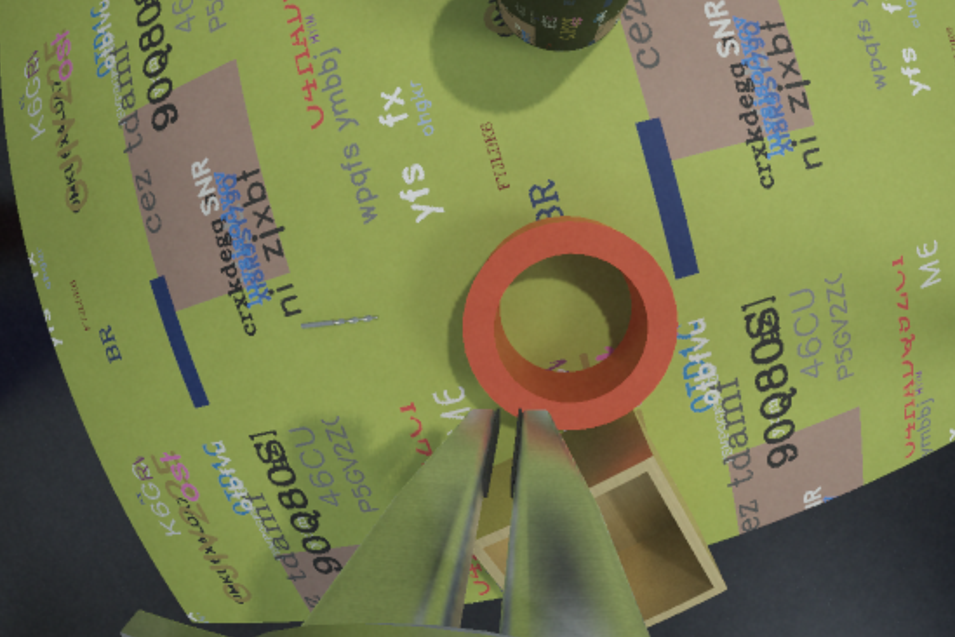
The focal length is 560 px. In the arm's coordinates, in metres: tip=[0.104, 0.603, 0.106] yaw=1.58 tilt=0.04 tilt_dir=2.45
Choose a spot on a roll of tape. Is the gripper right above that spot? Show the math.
Roll of tape: pixel (597, 382)
Where the gripper would land: (522, 293)
Error right in the image ≈ 0.041 m
Error up in the image ≈ -0.044 m
Image right, in the arm's axes = (cos(yaw), sin(yaw)) = (cos(1.58), sin(1.58)) = (-0.009, 1.000)
Image up, in the arm's axes = (-sin(yaw), cos(yaw)) = (-1.000, -0.009)
Move = error right × image right + error up × image up = 0.041 × (-0.009, 1.000) + (-0.044) × (-1.000, -0.009) = (0.044, 0.041) m
Goal = tip + move = (0.104, 0.603) + (0.044, 0.041) = (0.148, 0.644) m
Distance to move = √(0.044² + 0.041²) = 0.060 m
Lined up (within 0.02 m)? 0.060 ≥ 0.02, so no
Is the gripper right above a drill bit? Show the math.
Drill bit: pixel (338, 321)
Where the gripper would land: (522, 293)
Error right in the image ≈ -0.110 m
Error up in the image ≈ -0.016 m
Image right, in the arm's axes = (cos(yaw), sin(yaw)) = (cos(1.58), sin(1.58)) = (-0.009, 1.000)
Image up, in the arm's axes = (-sin(yaw), cos(yaw)) = (-1.000, -0.009)
Move = error right × image right + error up × image up = -0.110 × (-0.009, 1.000) + (-0.016) × (-1.000, -0.009) = (0.017, -0.110) m
Goal = tip + move = (0.104, 0.603) + (0.017, -0.110) = (0.121, 0.493) m
Distance to move = √(0.017² + (-0.110)²) = 0.111 m
Lined up (within 0.02 m)? 0.111 ≥ 0.02, so no
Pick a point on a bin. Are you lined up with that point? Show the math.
Bin: pixel (627, 516)
Where the gripper would land: (522, 293)
Error right in the image ≈ 0.066 m
Error up in the image ≈ -0.149 m
Image right, in the arm's axes = (cos(yaw), sin(yaw)) = (cos(1.58), sin(1.58)) = (-0.009, 1.000)
Image up, in the arm's axes = (-sin(yaw), cos(yaw)) = (-1.000, -0.009)
Move = error right × image right + error up × image up = 0.066 × (-0.009, 1.000) + (-0.149) × (-1.000, -0.009) = (0.148, 0.067) m
Goal = tip + move = (0.104, 0.603) + (0.148, 0.067) = (0.252, 0.670) m
Distance to move = √(0.148² + 0.067²) = 0.162 m
Lined up (within 0.02 m)? 0.162 ≥ 0.02, so no
